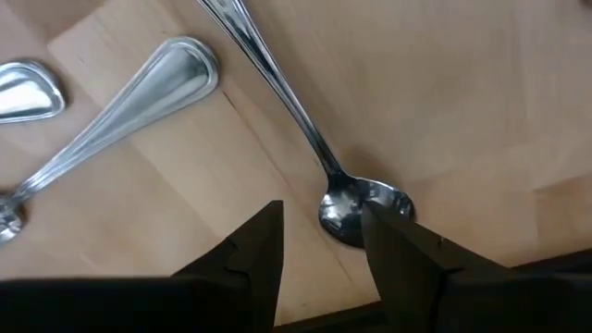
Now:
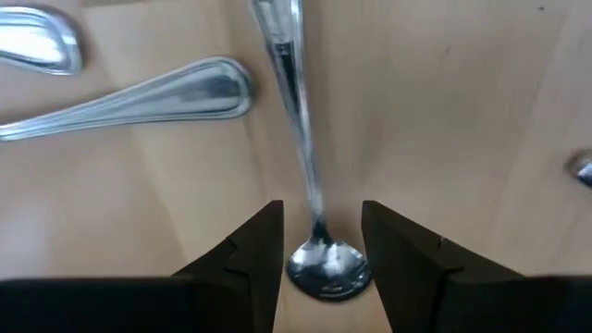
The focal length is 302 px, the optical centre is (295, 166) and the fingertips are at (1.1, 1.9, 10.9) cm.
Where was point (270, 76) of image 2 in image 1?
[225, 38]
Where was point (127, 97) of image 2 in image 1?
[112, 112]
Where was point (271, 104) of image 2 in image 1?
[237, 65]
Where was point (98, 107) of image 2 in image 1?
[94, 130]
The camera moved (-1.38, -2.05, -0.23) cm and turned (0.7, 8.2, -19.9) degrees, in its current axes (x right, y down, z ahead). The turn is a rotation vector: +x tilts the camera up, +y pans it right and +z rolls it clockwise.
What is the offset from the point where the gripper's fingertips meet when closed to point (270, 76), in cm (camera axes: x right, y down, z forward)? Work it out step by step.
Match in image 1: (225, 38)
Lens distortion: small
Corrected for the turn = (225, 38) rotated by (-0.7, -8.2, 19.9) degrees = (229, 14)
Shift in y = 14 - 76 = -62 px
Pixels from centre = 14 - 166 = -152 px
Depth = (focal length * move down - pixels from centre * move ahead) / shift = (302 * (-2.05) - (-152) * (-0.23)) / (-62) = (-619.1 - 34.96) / (-62) = -654.06 / (-62) = 10.5 cm
Right of the camera = (x - centre x) * depth / focal length = (270 - 295) * 10.5 / 302 = -0.9 cm
Down from the camera = (y - centre y) * depth / focal length = (76 - 166) * 10.5 / 302 = -3.1 cm
From the fingertips = (right, down, depth) - fingertips = (-0.9, -3.1, 10.5) - (1.1, 1.9, 10.9) = (-2.0, -5.0, -0.4) cm
Between the fingers? no
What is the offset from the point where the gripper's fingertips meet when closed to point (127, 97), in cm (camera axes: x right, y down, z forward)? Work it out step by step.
Match in image 1: (112, 112)
Lens distortion: small
Corrected for the turn = (112, 112) rotated by (-0.7, -8.2, 19.9) degrees = (82, 38)
Shift in y = 38 - 97 = -59 px
Pixels from centre = 38 - 166 = -128 px
Depth = (focal length * move down - pixels from centre * move ahead) / shift = (302 * (-2.05) - (-128) * (-0.23)) / (-59) = (-619.1 - 29.44) / (-59) = -648.54 / (-59) = 11.0 cm
Right of the camera = (x - centre x) * depth / focal length = (127 - 295) * 11.0 / 302 = -6.1 cm
Down from the camera = (y - centre y) * depth / focal length = (97 - 166) * 11.0 / 302 = -2.5 cm
From the fingertips = (right, down, depth) - fingertips = (-6.1, -2.5, 11.0) - (1.1, 1.9, 10.9) = (-7.2, -4.4, 0.1) cm
Between the fingers? no
